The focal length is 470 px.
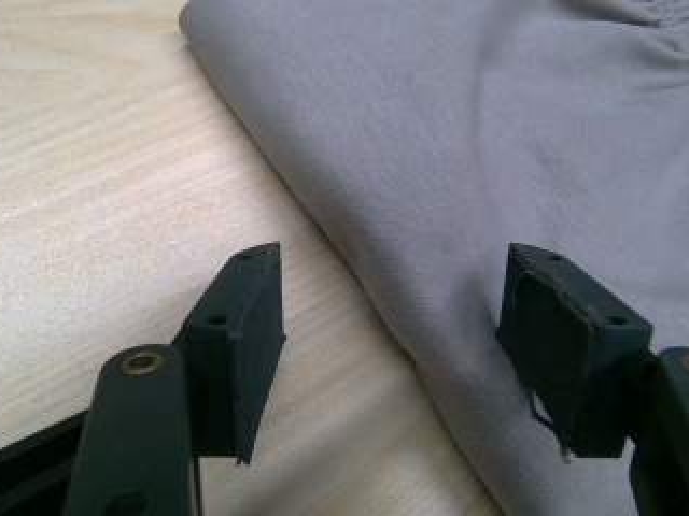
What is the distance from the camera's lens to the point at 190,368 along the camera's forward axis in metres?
0.070

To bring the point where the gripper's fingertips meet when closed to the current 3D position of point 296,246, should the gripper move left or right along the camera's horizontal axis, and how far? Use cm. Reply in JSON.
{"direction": "left", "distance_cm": 2.6}

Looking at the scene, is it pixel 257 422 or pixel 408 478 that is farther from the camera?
pixel 408 478

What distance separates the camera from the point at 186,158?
0.133 metres

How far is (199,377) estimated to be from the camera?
0.070 meters

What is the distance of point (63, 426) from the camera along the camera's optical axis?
0.063 m

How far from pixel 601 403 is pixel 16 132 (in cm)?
14.7

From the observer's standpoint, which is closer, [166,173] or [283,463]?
[283,463]

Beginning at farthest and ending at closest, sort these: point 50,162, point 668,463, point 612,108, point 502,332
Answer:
point 612,108
point 50,162
point 502,332
point 668,463

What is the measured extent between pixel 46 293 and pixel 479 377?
0.098 metres

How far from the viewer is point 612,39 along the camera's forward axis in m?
0.175

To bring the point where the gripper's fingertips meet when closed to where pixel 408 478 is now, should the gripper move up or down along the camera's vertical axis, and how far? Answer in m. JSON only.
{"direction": "down", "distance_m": 0.046}

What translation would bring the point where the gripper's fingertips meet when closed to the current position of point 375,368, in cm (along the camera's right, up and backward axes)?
(-0.4, -2.1, -0.8)

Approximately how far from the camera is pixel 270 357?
0.088 metres

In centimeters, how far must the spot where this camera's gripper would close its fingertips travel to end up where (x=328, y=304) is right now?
2.1

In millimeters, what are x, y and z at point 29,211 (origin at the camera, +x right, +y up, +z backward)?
(-77, 11, -116)

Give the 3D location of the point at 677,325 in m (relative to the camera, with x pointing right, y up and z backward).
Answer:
(0.092, -0.019, -0.126)

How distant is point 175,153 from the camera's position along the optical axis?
13.3 centimetres

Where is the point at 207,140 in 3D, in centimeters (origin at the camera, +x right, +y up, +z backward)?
(-4.0, 3.4, -13.7)

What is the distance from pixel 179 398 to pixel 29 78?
119 mm

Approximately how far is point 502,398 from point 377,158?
2.30 inches

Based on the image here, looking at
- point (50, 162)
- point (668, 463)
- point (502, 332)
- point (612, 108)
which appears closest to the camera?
point (668, 463)

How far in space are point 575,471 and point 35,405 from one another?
0.364 feet

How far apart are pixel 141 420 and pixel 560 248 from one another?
112mm

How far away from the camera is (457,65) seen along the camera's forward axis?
138 mm

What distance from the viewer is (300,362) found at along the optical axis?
0.117 m
